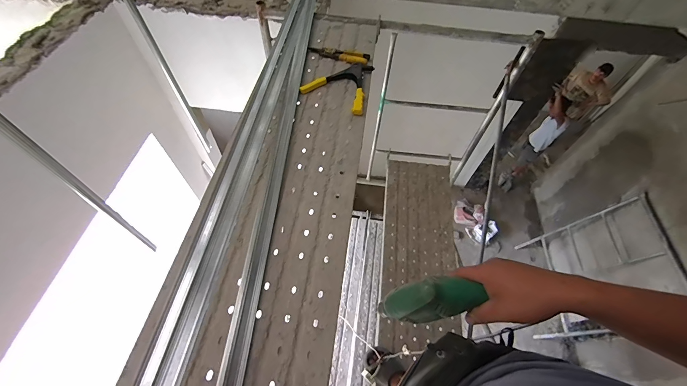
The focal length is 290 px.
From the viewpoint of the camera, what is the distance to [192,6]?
1.545 meters

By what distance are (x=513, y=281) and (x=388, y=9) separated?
183.4 cm

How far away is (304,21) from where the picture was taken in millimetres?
1186

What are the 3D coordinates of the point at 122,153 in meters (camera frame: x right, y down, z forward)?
(-1.430, -0.255, 1.906)

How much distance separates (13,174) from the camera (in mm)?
1527

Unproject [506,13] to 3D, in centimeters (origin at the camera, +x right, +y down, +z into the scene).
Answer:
(90.6, -99.8, 164.0)

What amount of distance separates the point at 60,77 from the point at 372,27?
153.3 cm

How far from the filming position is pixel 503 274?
1.251 ft

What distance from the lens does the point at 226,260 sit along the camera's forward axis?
679mm

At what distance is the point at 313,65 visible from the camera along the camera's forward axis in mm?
1088

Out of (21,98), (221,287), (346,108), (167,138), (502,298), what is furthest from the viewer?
(167,138)

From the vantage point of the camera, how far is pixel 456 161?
189.5 cm

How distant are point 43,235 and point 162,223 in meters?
0.743

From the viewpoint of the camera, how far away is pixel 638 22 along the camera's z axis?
1535 mm

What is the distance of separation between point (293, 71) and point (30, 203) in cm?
168.9

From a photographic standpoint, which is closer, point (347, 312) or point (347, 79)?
point (347, 79)

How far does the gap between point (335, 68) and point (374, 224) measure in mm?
1633

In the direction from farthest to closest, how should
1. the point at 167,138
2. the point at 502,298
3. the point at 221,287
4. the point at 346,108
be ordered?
1. the point at 167,138
2. the point at 346,108
3. the point at 221,287
4. the point at 502,298

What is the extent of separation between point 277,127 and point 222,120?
2024mm

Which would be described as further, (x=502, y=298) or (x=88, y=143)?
(x=88, y=143)

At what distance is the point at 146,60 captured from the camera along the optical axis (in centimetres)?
191.4

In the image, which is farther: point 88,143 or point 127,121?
point 127,121

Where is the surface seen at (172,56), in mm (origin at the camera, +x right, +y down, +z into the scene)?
(-1044, -835, 1800)
